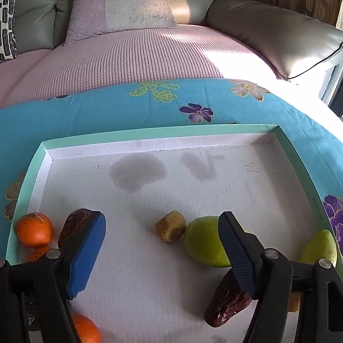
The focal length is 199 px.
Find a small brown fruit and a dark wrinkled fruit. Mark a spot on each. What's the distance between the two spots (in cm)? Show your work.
Small brown fruit: pixel (169, 230), depth: about 15.1 cm
Dark wrinkled fruit: pixel (73, 226), depth: about 14.2 cm
Offset across the image: about 7.6 cm
Depth offset = 15.1 - 14.2 = 0.9 cm
Distance = sqrt(offset across the image^2 + depth offset^2) = sqrt(7.6^2 + 0.9^2) = 7.7 cm
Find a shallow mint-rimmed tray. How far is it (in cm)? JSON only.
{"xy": [161, 134], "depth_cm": 21.4}
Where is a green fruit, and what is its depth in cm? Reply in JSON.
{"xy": [203, 245], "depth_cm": 13.5}
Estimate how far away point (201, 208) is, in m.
0.181
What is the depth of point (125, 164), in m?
0.215
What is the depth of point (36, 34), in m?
0.642
